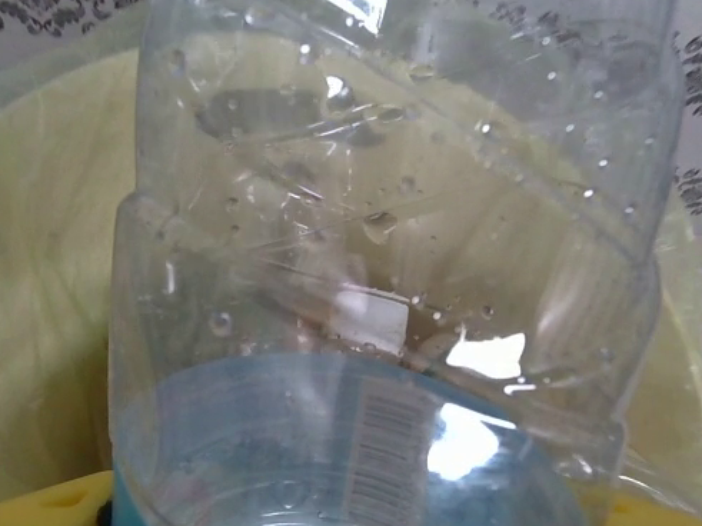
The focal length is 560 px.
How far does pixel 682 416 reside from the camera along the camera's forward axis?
0.191 meters

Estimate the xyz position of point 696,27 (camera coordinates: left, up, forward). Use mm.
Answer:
(-242, 164, 411)

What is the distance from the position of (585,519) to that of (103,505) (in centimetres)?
6.8

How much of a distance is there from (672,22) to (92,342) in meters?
0.430

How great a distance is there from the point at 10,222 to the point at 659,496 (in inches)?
9.55

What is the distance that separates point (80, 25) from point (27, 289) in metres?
0.216

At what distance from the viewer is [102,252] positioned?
10.21 inches

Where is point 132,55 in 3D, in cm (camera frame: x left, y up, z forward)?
(8.0, 7.6, 20.6)

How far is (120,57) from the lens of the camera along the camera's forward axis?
20.2cm

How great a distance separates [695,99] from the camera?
1.556 ft

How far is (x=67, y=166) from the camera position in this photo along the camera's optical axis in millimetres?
210

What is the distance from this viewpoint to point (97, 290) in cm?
27.2

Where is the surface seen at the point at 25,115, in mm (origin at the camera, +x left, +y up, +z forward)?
(107, 49, 183)

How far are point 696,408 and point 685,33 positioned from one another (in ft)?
1.092

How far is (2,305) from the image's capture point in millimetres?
204

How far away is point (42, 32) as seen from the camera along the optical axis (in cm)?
35.7

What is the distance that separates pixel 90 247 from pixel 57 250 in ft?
0.069

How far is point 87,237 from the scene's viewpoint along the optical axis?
246mm
